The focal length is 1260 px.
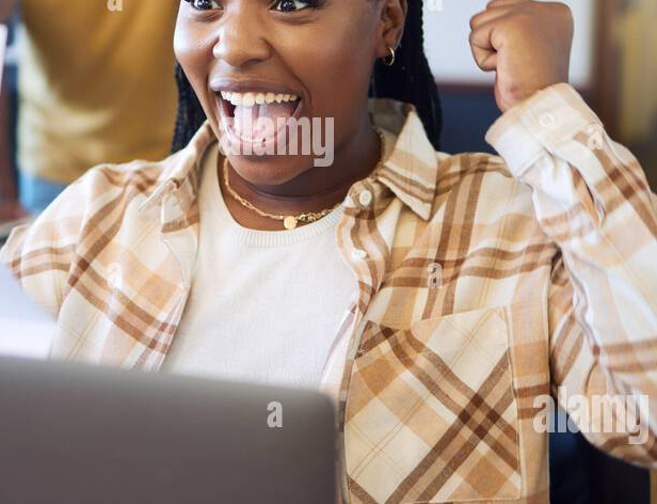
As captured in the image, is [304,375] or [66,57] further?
[66,57]

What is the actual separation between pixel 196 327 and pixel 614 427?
0.39 meters

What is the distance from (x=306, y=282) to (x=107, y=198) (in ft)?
0.76

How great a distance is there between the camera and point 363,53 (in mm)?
1183

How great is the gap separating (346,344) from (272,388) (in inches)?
21.0

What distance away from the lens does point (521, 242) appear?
1.16 m

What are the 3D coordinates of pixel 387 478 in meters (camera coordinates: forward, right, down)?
(1.11, 0.05, 0.20)

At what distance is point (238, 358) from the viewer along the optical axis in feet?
3.82

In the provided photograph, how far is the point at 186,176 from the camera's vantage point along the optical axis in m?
1.25

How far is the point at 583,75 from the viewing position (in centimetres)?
468

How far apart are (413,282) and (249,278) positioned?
0.52ft

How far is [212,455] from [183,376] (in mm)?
40

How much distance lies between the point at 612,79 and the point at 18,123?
7.41 ft

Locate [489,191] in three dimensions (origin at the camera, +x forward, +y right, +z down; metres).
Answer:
(1.21, 0.15, -0.06)

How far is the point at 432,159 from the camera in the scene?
1229 mm

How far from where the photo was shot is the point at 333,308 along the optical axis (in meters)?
1.17

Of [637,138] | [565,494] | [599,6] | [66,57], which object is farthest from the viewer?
[637,138]

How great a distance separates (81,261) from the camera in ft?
4.03

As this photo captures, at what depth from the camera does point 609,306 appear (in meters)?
1.03

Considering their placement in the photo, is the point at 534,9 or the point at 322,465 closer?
the point at 322,465

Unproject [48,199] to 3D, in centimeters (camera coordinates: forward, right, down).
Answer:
(284, -63, -12)

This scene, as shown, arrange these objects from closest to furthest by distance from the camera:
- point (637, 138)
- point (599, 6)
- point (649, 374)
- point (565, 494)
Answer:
point (649, 374) → point (565, 494) → point (599, 6) → point (637, 138)
